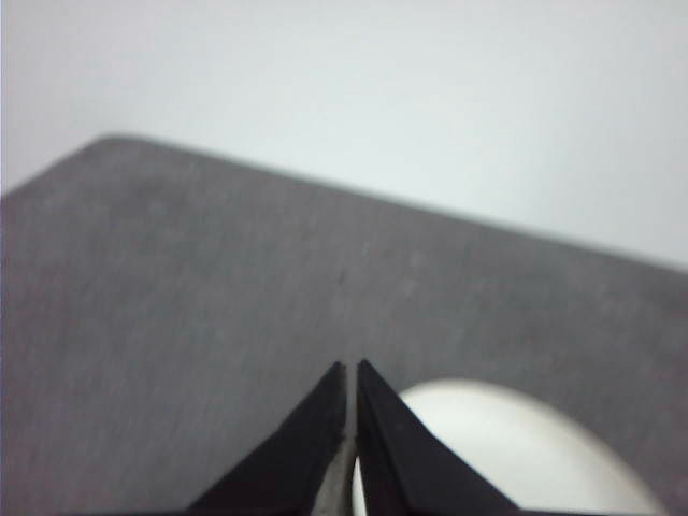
Q1. How far is the white plate at (505, 453) laterally from where the fingertips are? Use mm. Reply in plain English.
A1. Lining my fingers up with the white plate at (505, 453) takes a sideways move of 113 mm right.

Q2. Determine if the end effector, advanced 300 mm along its pointing direction, would still be short of the white plate at (505, 453).
A2. Nope.

Q3. For the white plate at (505, 453), give the up-or-down offset from the gripper's boresight in the wrist image. Use mm. Reply in plain English.
A3. The tool-frame vertical offset from the gripper line to the white plate at (505, 453) comes out to 191 mm down.

